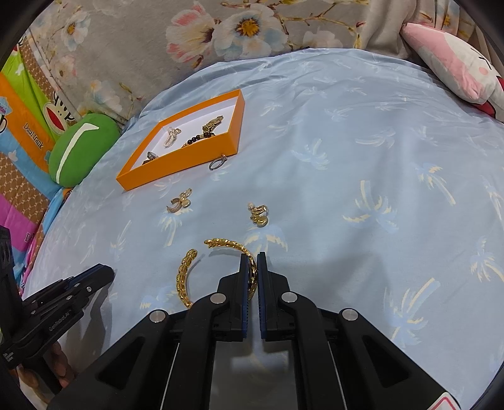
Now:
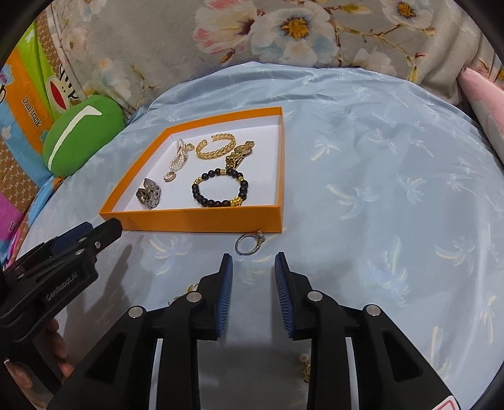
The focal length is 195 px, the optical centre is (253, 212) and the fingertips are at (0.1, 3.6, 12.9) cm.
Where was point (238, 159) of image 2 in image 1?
[211, 126]
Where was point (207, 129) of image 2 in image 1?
[188, 117]
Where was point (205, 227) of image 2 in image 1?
[190, 162]
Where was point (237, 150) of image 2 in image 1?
[210, 122]
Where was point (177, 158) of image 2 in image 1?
[169, 138]
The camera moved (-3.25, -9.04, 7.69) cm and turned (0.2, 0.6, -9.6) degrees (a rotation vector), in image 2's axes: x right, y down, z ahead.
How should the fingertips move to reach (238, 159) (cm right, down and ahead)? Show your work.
Same point in image 1: (211, 126)
Lens distortion: too large to triangulate
Estimated depth ≈ 22.5 cm
Right of the camera = (x - centre x) · depth / focal length = (238 - 253) · 22.5 / 195 = -1.7 cm
Down from the camera = (y - centre y) · depth / focal length = (159 - 212) · 22.5 / 195 = -6.1 cm
From the fingertips = (right, down, depth) - fingertips = (-1.7, -6.1, 22.5) - (0.1, 3.6, 12.9) = (-1.8, -9.7, 9.6) cm
Between the fingers? no
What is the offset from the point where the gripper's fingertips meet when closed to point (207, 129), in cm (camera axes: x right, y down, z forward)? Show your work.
Same point in image 1: (188, 117)
Lens distortion: too large to triangulate
Estimated depth ≈ 30.4 cm
Right of the camera ≈ -7.9 cm
Down from the camera ≈ -14.1 cm
From the fingertips = (right, down, depth) - fingertips = (-7.9, -14.1, 30.4) - (0.1, 3.6, 12.9) = (-8.0, -17.7, 17.5) cm
Between the fingers? no
